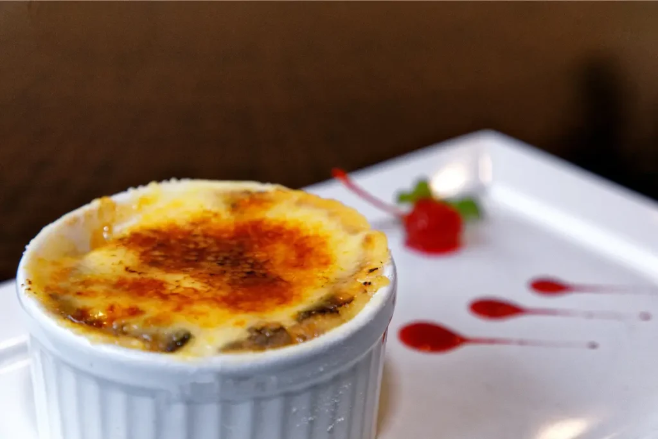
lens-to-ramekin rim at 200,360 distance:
10.6 in.
